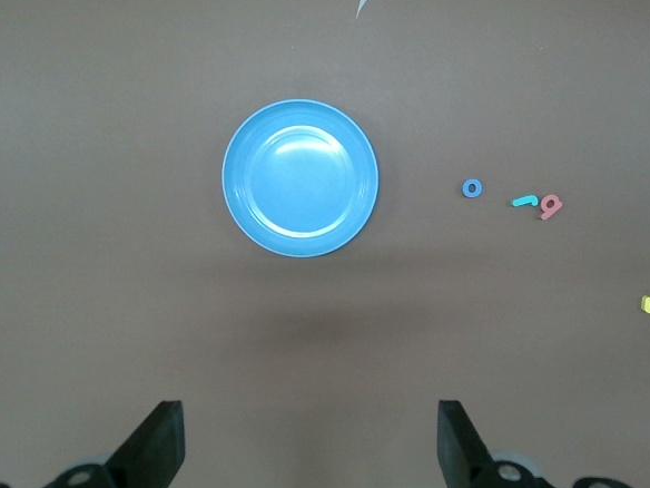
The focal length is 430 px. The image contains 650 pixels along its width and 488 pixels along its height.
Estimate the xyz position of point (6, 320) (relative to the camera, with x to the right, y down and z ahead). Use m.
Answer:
(-0.451, 0.108, 0.620)

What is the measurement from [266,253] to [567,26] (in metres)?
0.478

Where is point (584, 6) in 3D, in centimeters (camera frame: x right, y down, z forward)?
(32.0, -29.2, 51.7)

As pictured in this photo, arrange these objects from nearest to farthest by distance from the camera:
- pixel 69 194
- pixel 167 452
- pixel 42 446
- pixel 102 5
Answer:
pixel 167 452, pixel 102 5, pixel 69 194, pixel 42 446

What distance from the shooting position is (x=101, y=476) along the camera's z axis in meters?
0.105

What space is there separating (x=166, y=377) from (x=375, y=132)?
1.484 ft

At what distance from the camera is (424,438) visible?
0.629 meters

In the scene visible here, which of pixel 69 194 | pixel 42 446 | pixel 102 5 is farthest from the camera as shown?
pixel 42 446

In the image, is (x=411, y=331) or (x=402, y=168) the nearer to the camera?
(x=402, y=168)

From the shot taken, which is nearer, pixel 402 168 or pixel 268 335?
pixel 402 168

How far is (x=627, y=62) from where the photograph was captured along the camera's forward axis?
0.527 metres

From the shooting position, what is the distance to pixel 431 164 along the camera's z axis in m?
0.560

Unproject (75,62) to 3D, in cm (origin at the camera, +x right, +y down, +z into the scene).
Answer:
(-31.6, -22.9, 55.4)

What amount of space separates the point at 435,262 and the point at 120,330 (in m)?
0.452

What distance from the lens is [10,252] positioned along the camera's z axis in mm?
602

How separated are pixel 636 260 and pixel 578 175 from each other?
0.483 ft

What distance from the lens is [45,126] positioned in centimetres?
57.0

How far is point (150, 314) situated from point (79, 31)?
1.230 feet

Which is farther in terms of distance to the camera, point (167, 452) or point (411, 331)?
point (411, 331)

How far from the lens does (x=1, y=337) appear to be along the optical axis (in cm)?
62.5

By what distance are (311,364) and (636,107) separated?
550 mm

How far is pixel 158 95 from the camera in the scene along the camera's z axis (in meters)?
0.557

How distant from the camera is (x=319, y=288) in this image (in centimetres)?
59.4
